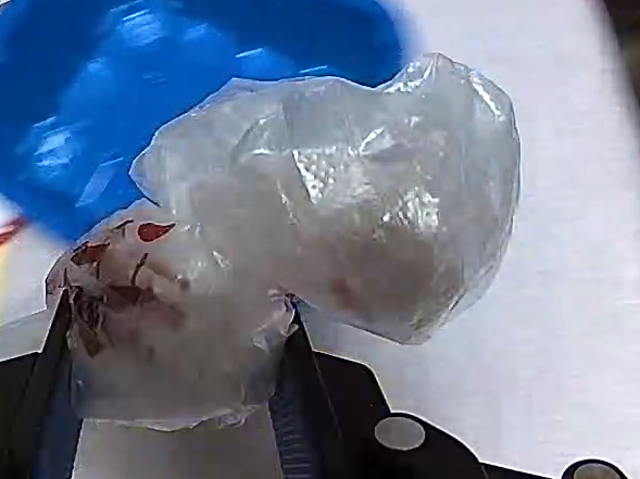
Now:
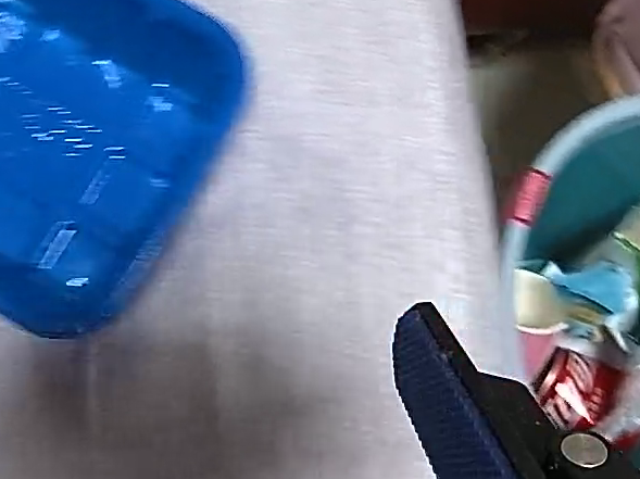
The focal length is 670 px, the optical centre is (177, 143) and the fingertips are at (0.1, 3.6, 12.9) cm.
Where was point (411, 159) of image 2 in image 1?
[563, 122]
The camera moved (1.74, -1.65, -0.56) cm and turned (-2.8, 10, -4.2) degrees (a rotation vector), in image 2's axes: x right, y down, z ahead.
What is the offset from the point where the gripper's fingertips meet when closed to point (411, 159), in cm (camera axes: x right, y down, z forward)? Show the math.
In image 1: (563, 122)
Lens distortion: significant, but it mostly cancels in the depth
Corrected for the turn = (563, 122) rotated by (2.8, -10, 4.2) degrees = (422, 114)
Parallax in y = 114 - 159 = -45 px
Pixels from centre = 114 - 143 = -29 px
Depth = (focal length * move down - pixels from centre * move ahead) / parallax = (670 * (-1.65) - (-29) * (-0.56)) / (-45) = (-1105.5 - 16.24) / (-45) = -1121.74 / (-45) = 24.9 cm
Right of the camera ~ 9.1 cm
Down from the camera ~ 0.6 cm
From the fingertips = (right, down, depth) - fingertips = (9.1, 0.6, 24.9) - (0.1, 3.6, 12.9) = (9.0, -3.0, 12.0) cm
Between the fingers? no
